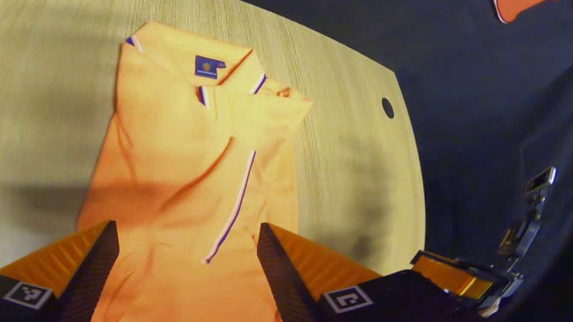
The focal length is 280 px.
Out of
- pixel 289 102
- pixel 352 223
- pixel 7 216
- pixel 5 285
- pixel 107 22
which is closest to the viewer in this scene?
pixel 5 285

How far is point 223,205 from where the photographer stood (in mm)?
268

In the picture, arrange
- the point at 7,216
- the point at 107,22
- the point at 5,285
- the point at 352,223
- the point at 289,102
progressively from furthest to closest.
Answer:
the point at 352,223, the point at 289,102, the point at 107,22, the point at 7,216, the point at 5,285

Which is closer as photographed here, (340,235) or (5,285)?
(5,285)

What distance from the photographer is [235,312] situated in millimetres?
261

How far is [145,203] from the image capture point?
22.2 centimetres

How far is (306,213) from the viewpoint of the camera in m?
0.360

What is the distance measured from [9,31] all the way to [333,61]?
531 millimetres

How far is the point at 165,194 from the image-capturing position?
0.774 feet

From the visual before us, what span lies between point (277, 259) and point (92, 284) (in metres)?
0.087

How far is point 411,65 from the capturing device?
67.3cm

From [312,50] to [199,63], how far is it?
0.248 metres

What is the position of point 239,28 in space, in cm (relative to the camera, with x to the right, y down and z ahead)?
(-5.9, -22.2, 36.0)

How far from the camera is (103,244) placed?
4.41 inches

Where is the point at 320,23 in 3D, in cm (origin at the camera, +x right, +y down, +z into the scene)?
(8.5, -28.8, 46.8)

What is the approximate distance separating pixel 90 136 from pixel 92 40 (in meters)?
0.130

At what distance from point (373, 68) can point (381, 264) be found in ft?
1.606

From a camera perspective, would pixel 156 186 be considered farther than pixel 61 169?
Yes

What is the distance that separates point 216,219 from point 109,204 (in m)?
0.104

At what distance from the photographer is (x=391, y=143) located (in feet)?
1.890

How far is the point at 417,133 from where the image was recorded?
37.14 inches

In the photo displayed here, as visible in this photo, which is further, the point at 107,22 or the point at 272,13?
the point at 272,13

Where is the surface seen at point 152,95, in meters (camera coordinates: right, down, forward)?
(-0.133, -0.075, 0.245)
